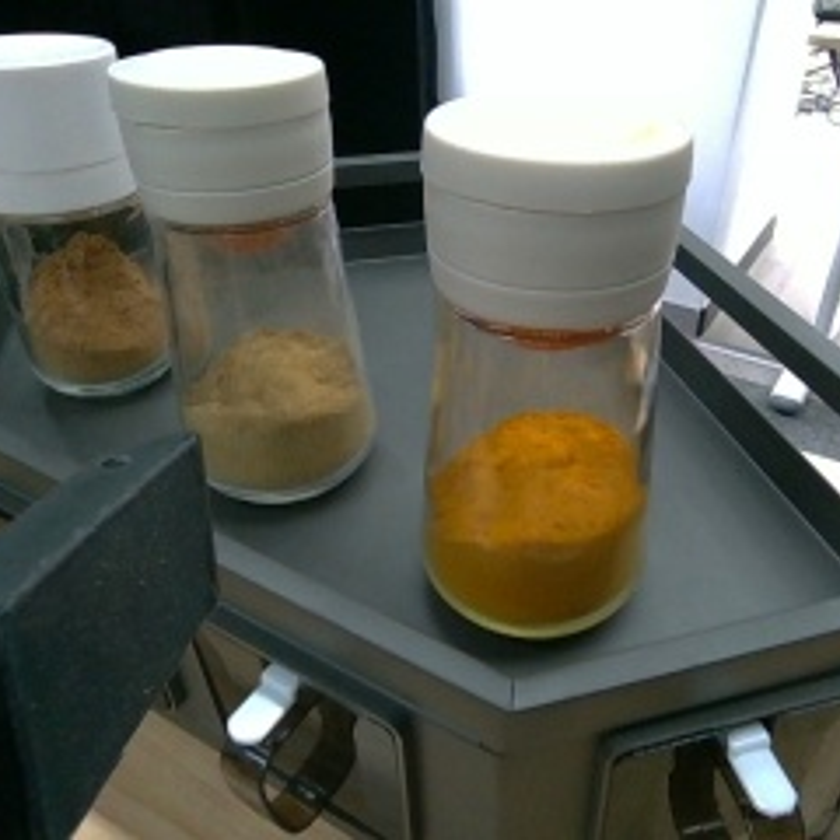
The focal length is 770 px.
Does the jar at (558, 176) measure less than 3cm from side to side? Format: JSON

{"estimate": false}

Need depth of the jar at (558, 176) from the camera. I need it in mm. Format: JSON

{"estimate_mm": 133}

